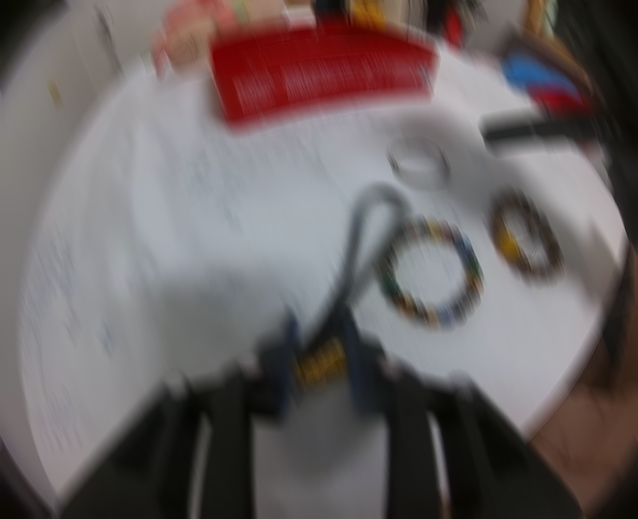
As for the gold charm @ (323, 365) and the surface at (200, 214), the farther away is the surface at (200, 214).
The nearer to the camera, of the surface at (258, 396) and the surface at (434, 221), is the surface at (258, 396).
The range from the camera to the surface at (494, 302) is 12.2 centimeters.
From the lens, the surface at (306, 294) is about 13.1 centimeters away.
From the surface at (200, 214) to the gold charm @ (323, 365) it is 12.9 centimeters.
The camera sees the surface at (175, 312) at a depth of 12.8 centimeters.
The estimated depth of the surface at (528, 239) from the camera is 13.7 centimeters.
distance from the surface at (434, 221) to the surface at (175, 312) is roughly 17.4 centimeters
